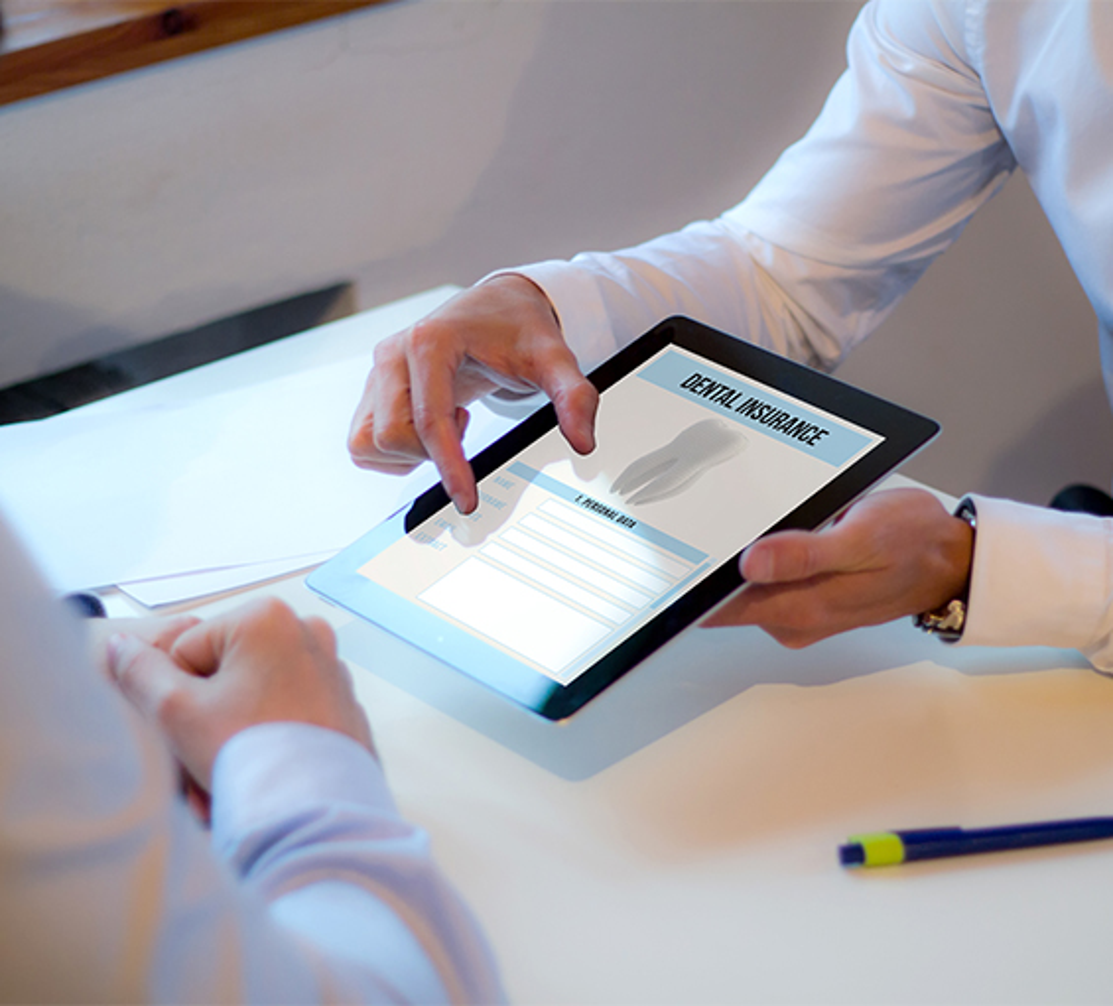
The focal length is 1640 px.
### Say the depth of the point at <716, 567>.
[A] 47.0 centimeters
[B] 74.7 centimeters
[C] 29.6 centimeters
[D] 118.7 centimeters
B

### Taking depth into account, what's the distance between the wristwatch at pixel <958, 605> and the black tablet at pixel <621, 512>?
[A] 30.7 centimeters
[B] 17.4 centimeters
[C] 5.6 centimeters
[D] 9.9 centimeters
B

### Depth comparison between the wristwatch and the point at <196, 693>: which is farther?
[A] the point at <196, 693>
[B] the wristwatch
B

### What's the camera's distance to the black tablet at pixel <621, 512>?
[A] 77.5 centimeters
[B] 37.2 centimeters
A

